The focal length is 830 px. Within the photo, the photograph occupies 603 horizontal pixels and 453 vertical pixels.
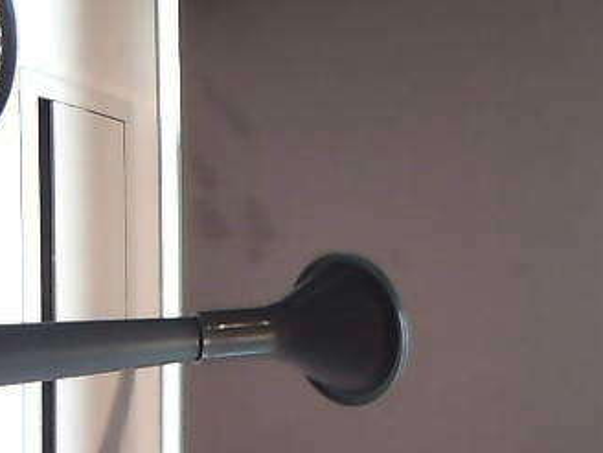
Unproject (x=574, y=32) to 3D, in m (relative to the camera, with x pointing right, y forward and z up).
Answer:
(0.178, 0.538, 0.127)

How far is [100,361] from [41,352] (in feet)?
0.053

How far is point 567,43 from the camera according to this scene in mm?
539

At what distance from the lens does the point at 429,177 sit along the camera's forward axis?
566 mm

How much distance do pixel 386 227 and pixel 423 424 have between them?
5.43 inches

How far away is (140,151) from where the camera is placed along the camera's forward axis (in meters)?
0.621

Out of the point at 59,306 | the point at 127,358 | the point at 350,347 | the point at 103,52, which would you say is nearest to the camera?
the point at 127,358

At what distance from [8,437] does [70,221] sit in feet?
0.438

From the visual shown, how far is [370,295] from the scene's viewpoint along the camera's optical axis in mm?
287

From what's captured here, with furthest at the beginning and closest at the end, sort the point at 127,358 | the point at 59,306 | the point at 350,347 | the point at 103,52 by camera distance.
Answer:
the point at 103,52 > the point at 59,306 > the point at 350,347 > the point at 127,358

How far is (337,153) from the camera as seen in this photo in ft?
1.929

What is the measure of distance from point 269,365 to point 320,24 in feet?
0.795

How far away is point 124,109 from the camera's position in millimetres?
601

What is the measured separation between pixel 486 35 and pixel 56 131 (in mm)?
278

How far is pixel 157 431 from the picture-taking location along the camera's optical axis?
2.062 feet

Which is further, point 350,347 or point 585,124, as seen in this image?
point 585,124

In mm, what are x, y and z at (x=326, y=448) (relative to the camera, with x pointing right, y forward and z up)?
(17, 585, -156)

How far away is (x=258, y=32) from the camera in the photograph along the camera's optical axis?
61.1 cm

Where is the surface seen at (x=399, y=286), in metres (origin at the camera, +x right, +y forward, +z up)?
(0.067, 0.569, -0.041)

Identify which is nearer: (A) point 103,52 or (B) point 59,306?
(B) point 59,306

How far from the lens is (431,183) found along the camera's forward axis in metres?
0.565

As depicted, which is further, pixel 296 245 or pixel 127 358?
pixel 296 245

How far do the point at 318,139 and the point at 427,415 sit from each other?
0.206 m
